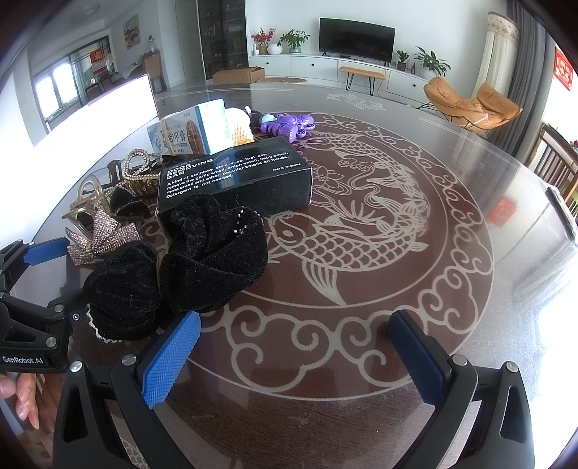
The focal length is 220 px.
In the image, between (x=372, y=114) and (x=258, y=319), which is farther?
(x=372, y=114)

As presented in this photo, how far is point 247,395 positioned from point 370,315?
88mm

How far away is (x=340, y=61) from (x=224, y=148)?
8.827 feet

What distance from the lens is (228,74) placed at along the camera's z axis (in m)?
2.138

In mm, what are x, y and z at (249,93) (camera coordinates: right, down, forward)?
(-99, -348, 422)

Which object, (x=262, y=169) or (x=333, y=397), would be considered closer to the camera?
(x=333, y=397)

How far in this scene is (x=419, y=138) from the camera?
29.0cm

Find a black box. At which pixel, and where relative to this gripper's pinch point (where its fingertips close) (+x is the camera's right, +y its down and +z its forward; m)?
[238, 180], offset (-0.039, -0.081, 0.018)

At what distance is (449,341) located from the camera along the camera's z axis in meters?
0.115

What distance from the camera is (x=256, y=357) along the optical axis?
115 mm

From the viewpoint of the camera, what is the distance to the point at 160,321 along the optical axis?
11.4 centimetres

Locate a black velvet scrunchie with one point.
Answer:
[180,263]

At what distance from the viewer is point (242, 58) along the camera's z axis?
7.242ft

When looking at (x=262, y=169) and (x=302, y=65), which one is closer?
(x=262, y=169)

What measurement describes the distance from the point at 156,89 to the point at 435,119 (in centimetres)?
454.0

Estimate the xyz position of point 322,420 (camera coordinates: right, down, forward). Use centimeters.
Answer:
(1.6, 9.5, 9.3)

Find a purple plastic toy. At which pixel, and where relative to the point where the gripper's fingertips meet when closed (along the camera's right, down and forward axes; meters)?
(289,126), offset (-0.005, -0.177, 0.109)

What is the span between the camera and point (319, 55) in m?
1.950

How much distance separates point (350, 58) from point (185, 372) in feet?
9.971

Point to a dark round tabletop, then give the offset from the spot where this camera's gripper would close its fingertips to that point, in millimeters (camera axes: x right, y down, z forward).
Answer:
(451, 274), offset (127, -13, 16)

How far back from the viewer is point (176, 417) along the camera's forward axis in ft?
0.288
